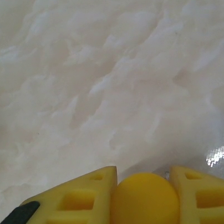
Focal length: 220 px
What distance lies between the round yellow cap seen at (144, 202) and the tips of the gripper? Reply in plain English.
The distance separating the round yellow cap seen at (144, 202) from the fingertips is 2.2 cm.
